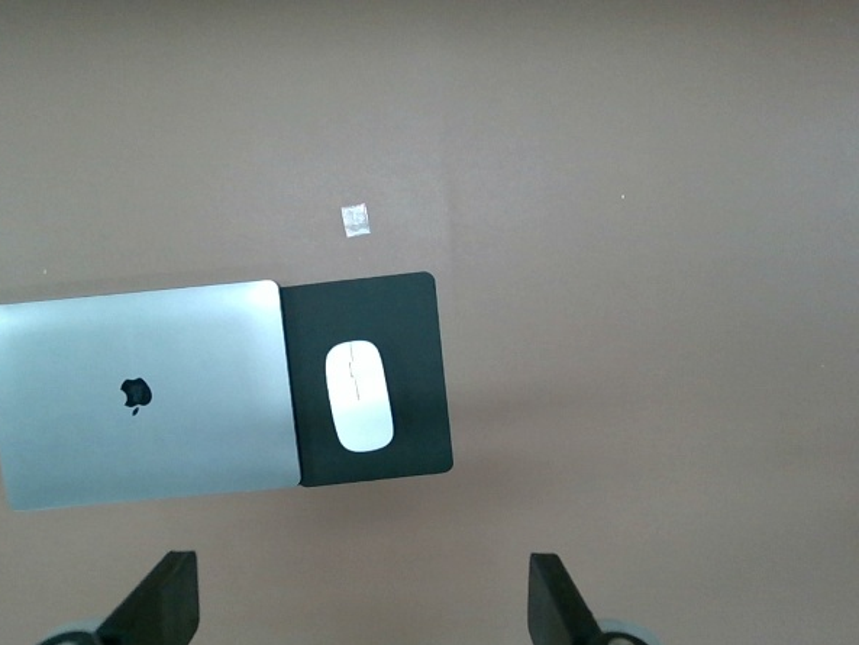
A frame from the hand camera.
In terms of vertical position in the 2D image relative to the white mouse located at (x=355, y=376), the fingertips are further down.
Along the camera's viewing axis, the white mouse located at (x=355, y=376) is 56.1 centimeters out.
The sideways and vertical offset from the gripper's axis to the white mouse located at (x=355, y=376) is 3.5 centimeters left and 0.5 centimeters up.
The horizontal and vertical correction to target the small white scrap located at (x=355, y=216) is 3.4 centimeters left and 16.2 centimeters up.
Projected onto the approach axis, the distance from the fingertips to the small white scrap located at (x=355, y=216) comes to 40.0 centimeters.
